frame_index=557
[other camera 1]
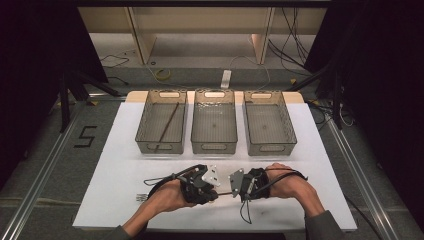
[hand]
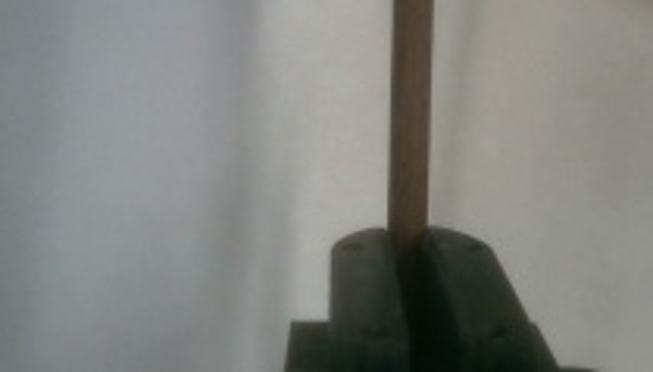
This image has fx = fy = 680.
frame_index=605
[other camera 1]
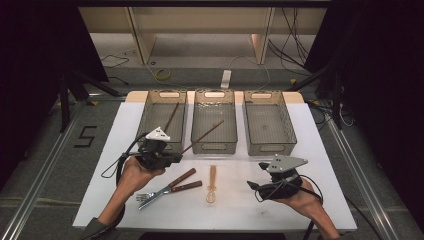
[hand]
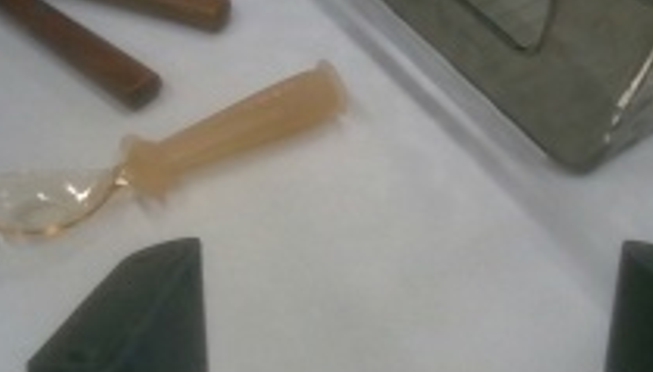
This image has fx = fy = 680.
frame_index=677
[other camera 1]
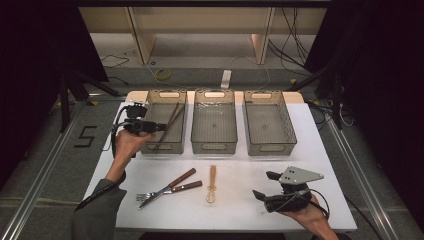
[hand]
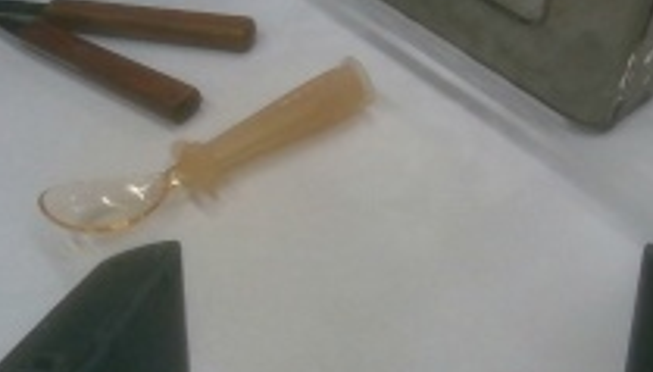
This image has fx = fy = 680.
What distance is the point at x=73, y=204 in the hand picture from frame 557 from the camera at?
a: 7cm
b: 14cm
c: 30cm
b
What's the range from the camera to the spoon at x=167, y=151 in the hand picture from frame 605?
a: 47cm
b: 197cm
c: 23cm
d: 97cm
c
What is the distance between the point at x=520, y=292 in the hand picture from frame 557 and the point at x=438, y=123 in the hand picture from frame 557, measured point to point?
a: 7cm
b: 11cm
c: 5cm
c
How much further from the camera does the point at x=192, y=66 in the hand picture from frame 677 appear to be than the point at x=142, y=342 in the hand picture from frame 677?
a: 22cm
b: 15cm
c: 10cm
a
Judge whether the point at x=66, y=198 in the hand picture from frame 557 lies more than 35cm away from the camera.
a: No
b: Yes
a
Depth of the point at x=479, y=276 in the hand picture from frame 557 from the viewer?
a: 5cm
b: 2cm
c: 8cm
c
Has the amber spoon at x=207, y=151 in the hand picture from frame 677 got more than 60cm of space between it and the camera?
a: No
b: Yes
a
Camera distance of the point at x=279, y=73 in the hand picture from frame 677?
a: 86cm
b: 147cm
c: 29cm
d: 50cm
c
